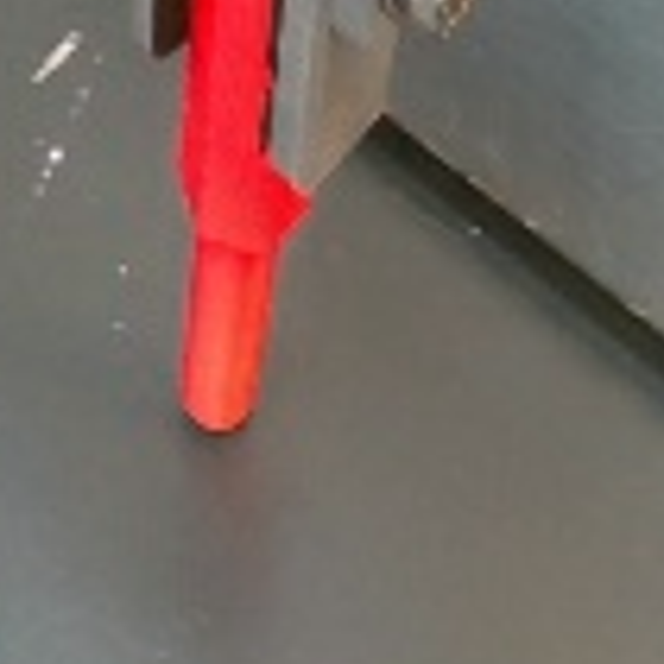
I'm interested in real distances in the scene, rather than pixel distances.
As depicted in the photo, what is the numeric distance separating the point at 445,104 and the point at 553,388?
0.177 ft

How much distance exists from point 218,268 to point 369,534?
50 millimetres

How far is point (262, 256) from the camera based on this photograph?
0.579 feet

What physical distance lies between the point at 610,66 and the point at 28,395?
13.3 cm

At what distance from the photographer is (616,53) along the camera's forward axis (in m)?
0.218

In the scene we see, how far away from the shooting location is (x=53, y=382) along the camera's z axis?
202mm

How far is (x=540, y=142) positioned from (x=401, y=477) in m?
0.065

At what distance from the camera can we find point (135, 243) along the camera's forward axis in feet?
0.730

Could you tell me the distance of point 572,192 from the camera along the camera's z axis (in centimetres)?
22.0

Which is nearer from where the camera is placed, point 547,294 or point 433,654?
point 433,654

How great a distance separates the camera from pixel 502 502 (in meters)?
0.202

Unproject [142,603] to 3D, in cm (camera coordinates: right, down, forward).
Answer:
(-3.5, 3.8, 18.2)

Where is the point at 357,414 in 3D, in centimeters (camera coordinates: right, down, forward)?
(0.5, 1.2, 20.8)

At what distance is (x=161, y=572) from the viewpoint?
0.609 ft

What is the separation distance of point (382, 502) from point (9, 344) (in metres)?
0.082

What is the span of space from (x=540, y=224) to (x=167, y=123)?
90 mm

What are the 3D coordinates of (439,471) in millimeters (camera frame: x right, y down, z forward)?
(21, 21, 203)

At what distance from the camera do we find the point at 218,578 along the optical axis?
18.6 centimetres

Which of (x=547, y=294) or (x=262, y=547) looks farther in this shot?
(x=547, y=294)

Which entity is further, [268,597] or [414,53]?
[414,53]

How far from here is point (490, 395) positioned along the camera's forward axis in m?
0.213
